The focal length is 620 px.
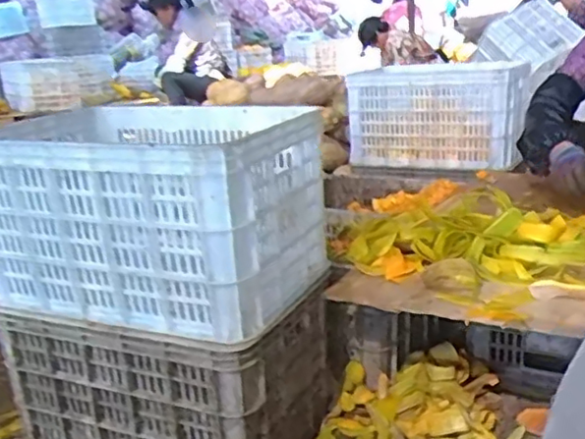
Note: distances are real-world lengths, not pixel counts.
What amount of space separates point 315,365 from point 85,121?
55.4cm

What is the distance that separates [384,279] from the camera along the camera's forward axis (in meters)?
1.015

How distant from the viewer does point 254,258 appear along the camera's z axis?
817mm

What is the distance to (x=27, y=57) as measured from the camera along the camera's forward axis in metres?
2.580

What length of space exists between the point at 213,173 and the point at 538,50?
1632 millimetres

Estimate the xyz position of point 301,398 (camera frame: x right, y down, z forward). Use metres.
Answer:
(0.015, 0.300, 1.024)

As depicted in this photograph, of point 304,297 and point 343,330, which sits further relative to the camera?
point 343,330

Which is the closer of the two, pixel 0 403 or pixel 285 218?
pixel 285 218

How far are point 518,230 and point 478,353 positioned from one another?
32.6cm

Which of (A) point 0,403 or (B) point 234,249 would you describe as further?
(A) point 0,403

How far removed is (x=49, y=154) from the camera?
2.565 feet

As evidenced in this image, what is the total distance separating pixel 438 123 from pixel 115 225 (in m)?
1.071

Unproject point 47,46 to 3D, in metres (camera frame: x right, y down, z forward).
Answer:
(-1.012, -0.714, 2.651)

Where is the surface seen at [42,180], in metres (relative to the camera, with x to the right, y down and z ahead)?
(-0.323, -0.050, 0.819)

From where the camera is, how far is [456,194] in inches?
56.38

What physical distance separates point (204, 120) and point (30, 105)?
1.409 m

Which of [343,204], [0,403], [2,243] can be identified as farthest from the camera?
[343,204]

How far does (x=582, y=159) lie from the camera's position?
1.188m

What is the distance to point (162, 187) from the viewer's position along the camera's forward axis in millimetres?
768

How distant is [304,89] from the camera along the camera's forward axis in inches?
105.56

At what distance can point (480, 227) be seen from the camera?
1.060 meters

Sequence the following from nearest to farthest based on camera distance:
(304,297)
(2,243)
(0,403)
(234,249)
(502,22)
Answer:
(234,249)
(2,243)
(304,297)
(0,403)
(502,22)

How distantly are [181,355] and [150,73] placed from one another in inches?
81.28
